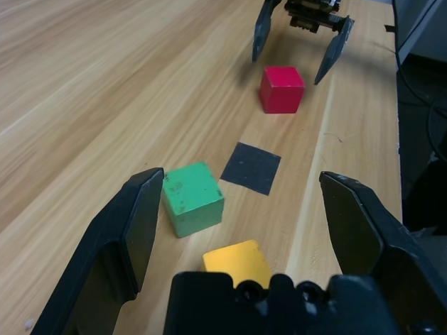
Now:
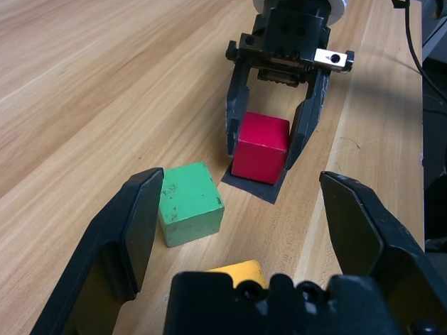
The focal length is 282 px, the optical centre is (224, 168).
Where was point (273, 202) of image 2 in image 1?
[267, 194]
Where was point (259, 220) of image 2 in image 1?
[256, 210]
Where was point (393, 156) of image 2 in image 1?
[372, 147]
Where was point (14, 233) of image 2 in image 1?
[43, 234]
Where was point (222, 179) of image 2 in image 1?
[221, 176]
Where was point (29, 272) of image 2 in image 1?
[59, 267]
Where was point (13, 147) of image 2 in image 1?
[33, 161]
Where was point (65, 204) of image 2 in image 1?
[84, 208]
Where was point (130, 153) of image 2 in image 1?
[137, 160]
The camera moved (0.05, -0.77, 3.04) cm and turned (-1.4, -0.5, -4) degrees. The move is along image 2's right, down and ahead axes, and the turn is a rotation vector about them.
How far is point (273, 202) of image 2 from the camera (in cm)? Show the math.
Match in image 1: (267, 194)
Lens distortion: small
Without the rotation = (267, 194) rotated by (1.4, 0.5, 4) degrees = (268, 190)
Disparity in y = 190 - 202 = -12 px
Pixels from centre = 190 - 168 = 22 px
Depth = (focal length · move down - pixels from centre · move ahead) / disparity = (282 · (-0.77) - 22 · 3.04) / (-12) = (-217.14 - 66.88) / (-12) = -284.02 / (-12) = 23.7 cm
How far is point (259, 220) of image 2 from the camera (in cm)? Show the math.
Match in image 1: (256, 210)
Lens distortion: small
Without the rotation = (256, 210) rotated by (1.4, 0.5, 4) degrees = (256, 205)
Disparity in y = 205 - 220 = -15 px
Pixels from centre = 205 - 168 = 37 px
Depth = (focal length · move down - pixels from centre · move ahead) / disparity = (282 · (-0.77) - 37 · 3.04) / (-15) = (-217.14 - 112.48) / (-15) = -329.62 / (-15) = 22.0 cm
